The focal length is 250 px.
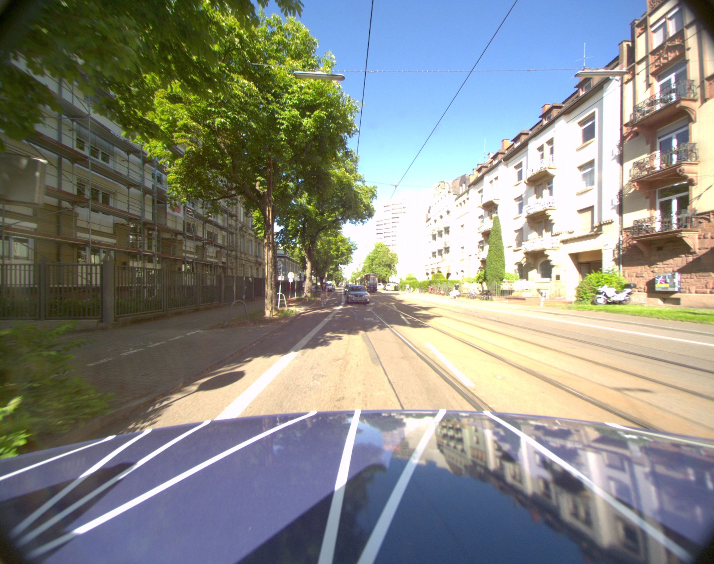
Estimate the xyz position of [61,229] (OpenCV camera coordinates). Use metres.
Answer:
(-13.92, -2.57, 11.75)

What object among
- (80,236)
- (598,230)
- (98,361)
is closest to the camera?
(98,361)

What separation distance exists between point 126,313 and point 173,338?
2820 millimetres

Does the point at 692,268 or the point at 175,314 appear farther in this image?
the point at 692,268

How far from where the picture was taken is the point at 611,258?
17.3m

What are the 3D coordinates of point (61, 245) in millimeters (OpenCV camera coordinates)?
(-13453, -1792, 11347)

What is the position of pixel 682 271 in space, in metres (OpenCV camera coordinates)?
(17.86, -0.72, 13.81)

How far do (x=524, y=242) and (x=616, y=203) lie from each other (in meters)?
8.90

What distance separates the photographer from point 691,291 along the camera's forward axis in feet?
44.2

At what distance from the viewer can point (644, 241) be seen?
15055mm

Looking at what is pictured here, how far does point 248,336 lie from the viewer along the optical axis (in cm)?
809

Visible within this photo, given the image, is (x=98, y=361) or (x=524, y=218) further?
(x=524, y=218)

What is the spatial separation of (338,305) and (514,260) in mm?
20978

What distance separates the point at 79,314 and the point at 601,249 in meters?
28.3

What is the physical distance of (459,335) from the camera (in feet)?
25.8

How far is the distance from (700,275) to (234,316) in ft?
78.7

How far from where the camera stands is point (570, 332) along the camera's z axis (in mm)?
8500

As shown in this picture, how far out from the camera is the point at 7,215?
10.5ft

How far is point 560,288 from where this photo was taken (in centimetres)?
2118

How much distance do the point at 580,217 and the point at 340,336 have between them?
23.1 metres

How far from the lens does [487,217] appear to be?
31887 millimetres

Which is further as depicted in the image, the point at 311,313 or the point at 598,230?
the point at 598,230

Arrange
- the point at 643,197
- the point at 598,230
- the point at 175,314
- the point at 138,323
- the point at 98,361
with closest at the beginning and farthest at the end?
the point at 98,361 → the point at 138,323 → the point at 175,314 → the point at 643,197 → the point at 598,230
